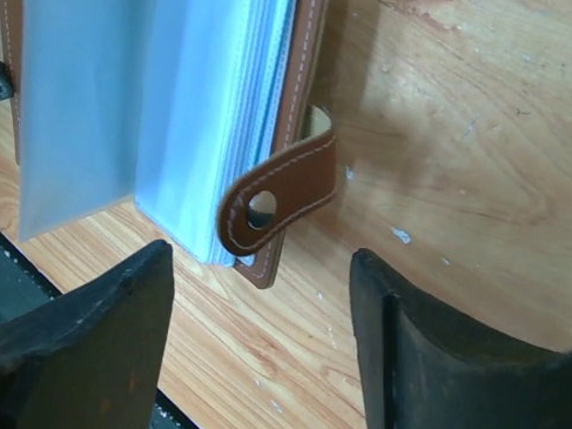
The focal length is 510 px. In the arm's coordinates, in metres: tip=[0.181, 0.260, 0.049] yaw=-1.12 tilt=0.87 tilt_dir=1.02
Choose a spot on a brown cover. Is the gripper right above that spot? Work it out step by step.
Brown cover: at (294, 174)
Going straight down, the gripper lands at: (260, 253)
Gap right in the image ~ 0.010 m
Gap up in the image ~ 0.024 m
Image right, in the arm's axes = (cos(yaw), sin(yaw)) = (cos(-1.12), sin(-1.12)) = (0.436, -0.900)
Image up, in the arm's axes = (-sin(yaw), cos(yaw)) = (0.900, 0.436)
Move = gap right * image right + gap up * image up = 0.010 * (0.436, -0.900) + 0.024 * (0.900, 0.436) = (0.026, 0.001) m
Goal = tip + move = (0.181, 0.260) + (0.026, 0.001) = (0.207, 0.261) m
Length of the move = sqrt(0.026**2 + 0.001**2) = 0.026 m
Lined up (within 0.02 m)? 0.026 >= 0.02, so no
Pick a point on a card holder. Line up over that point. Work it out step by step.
Card holder: at (246, 245)
Going straight down, the gripper lands at: (260, 253)
Gap right in the image ~ 0.001 m
Gap up in the image ~ 0.005 m
Image right, in the arm's axes = (cos(yaw), sin(yaw)) = (cos(-1.12), sin(-1.12)) = (0.436, -0.900)
Image up, in the arm's axes = (-sin(yaw), cos(yaw)) = (0.900, 0.436)
Move = gap right * image right + gap up * image up = 0.001 * (0.436, -0.900) + 0.005 * (0.900, 0.436) = (0.005, 0.001) m
Goal = tip + move = (0.181, 0.260) + (0.005, 0.001) = (0.186, 0.261) m
Length of the move = sqrt(0.005**2 + 0.001**2) = 0.005 m
Already lined up (within 0.02 m)? 0.005 < 0.02, so yes
